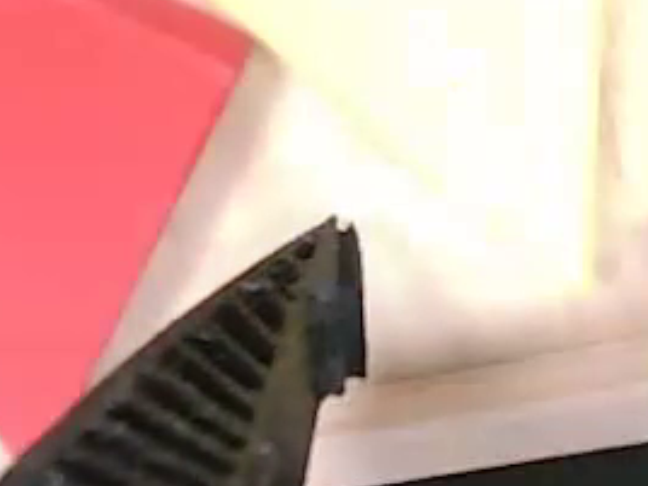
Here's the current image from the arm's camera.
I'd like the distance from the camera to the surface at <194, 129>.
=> 4.9in from the camera.
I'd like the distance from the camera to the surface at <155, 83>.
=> 4.8in from the camera.
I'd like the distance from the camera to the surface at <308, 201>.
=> 5.2in from the camera.
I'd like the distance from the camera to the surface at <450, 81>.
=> 4.7in from the camera.
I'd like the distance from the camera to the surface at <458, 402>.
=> 5.6in from the camera.
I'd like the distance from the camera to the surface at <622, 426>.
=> 5.4in from the camera.
